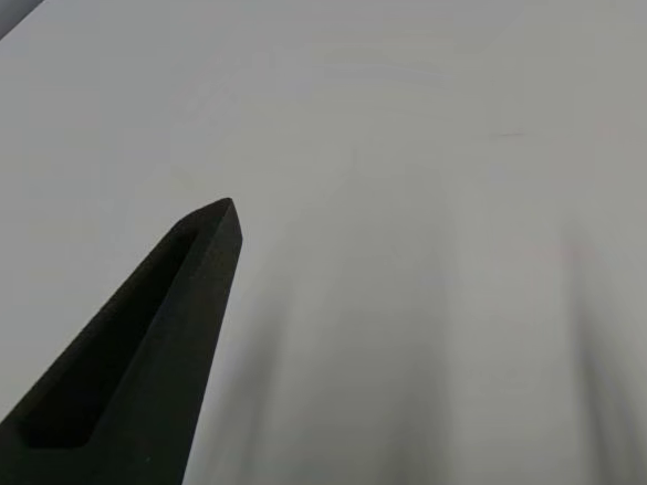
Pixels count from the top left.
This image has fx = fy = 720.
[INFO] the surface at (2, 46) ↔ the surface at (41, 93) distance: 2.5 inches
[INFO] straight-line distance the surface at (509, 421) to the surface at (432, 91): 7.5 inches
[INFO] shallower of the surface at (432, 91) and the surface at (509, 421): the surface at (509, 421)
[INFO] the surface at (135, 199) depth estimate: 11.8 inches
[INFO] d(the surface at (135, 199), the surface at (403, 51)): 6.3 inches
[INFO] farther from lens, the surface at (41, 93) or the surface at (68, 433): the surface at (41, 93)
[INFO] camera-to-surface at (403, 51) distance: 14.8 inches
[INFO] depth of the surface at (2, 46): 16.5 inches
